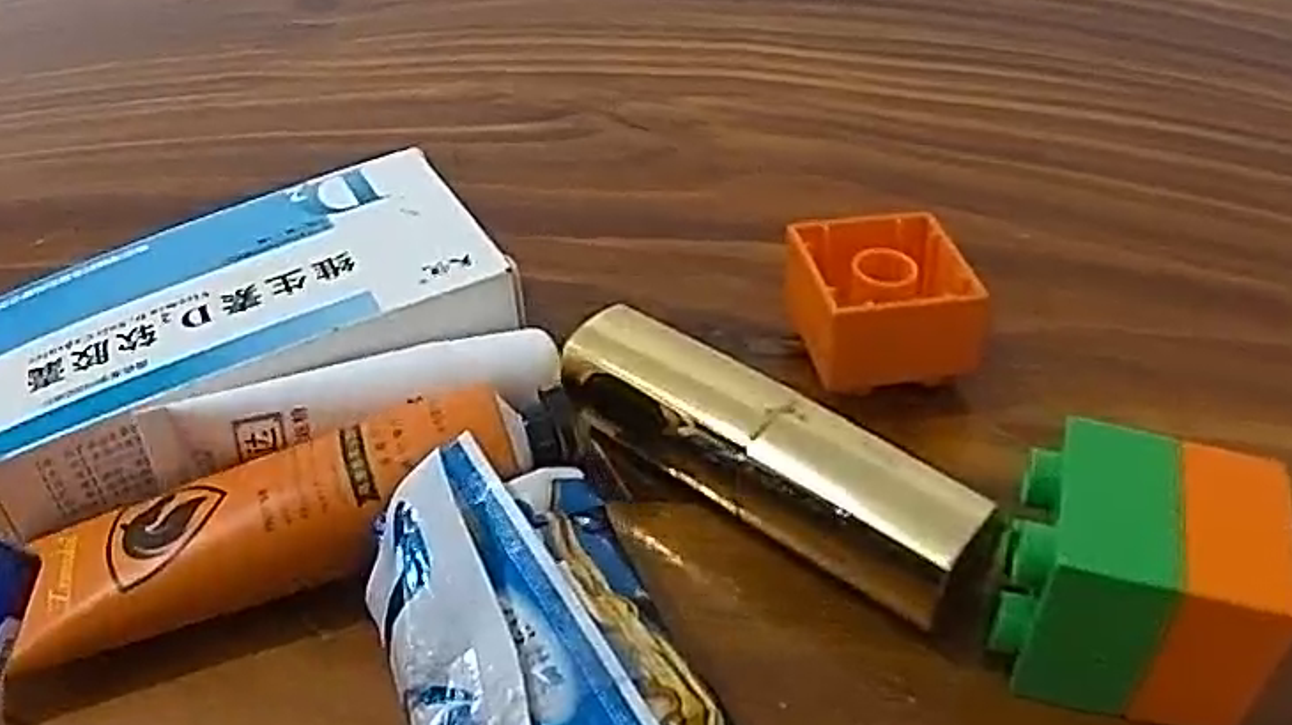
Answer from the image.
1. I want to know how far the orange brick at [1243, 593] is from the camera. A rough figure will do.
13cm
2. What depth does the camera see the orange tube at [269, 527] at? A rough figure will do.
17cm
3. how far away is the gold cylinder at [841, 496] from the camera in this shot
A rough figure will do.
16cm
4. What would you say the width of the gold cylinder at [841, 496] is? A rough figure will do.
2cm
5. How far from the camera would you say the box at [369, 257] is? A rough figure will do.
21cm
